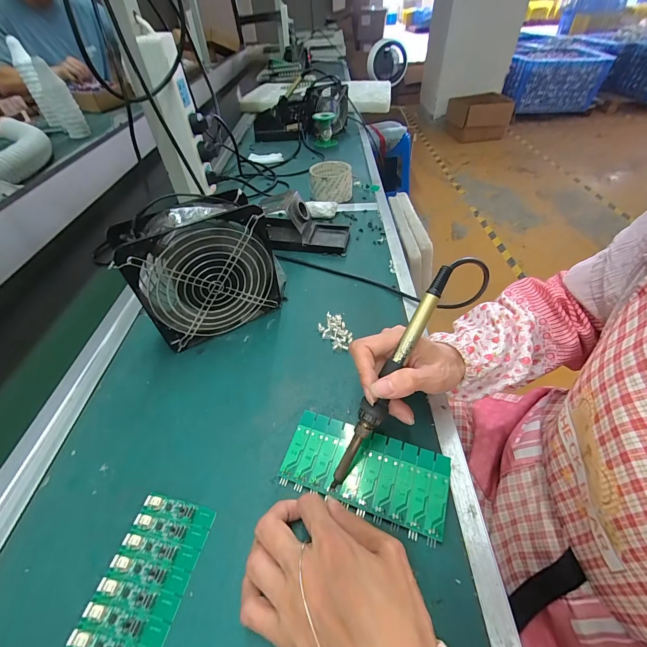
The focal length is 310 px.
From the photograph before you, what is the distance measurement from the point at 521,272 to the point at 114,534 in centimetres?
198.1

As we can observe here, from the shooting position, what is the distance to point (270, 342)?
0.388 metres

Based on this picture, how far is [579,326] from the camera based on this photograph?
32.1cm

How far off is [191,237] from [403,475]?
0.292 metres

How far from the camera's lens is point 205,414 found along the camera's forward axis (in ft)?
1.058

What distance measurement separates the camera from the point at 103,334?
1.253ft

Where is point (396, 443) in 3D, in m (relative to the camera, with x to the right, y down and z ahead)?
(0.066, 0.108, 0.280)

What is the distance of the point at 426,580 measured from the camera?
0.224m

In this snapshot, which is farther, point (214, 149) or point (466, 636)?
point (214, 149)

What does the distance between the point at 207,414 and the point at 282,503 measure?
0.128 m

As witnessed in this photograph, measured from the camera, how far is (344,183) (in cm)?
60.1

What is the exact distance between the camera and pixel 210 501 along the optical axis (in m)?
0.264

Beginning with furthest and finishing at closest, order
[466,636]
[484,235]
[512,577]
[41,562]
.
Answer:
1. [484,235]
2. [512,577]
3. [41,562]
4. [466,636]

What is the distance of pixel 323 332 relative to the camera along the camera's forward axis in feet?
1.275

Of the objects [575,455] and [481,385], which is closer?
[575,455]

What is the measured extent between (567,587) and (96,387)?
0.520 metres

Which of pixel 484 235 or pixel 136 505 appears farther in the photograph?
pixel 484 235

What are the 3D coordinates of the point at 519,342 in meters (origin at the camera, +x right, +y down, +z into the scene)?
(0.196, 0.019, 0.308)

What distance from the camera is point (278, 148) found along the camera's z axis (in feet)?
2.893

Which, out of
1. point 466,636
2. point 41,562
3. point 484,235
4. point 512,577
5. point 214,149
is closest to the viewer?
point 466,636

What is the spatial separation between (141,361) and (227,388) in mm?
115

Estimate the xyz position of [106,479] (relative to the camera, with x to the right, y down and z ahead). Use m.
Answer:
(-0.198, 0.143, 0.282)

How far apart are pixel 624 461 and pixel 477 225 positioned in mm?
2160
